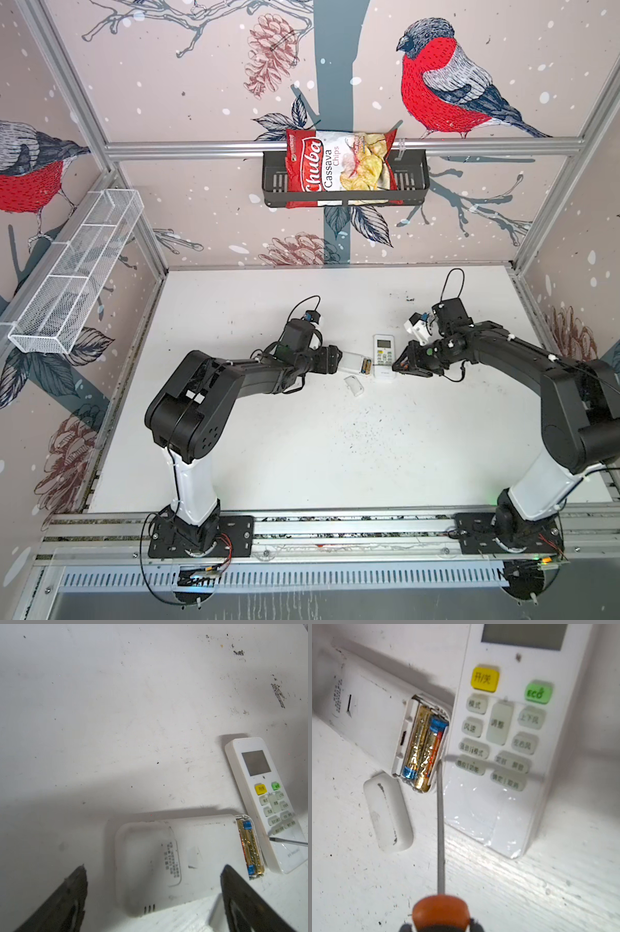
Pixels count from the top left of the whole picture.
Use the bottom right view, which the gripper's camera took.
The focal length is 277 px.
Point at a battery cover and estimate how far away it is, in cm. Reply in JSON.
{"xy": [388, 815], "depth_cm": 19.4}
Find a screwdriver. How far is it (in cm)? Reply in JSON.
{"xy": [440, 827], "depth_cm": 13.7}
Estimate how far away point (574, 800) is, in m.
0.126
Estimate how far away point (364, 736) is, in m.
0.186
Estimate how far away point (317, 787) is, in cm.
26.7
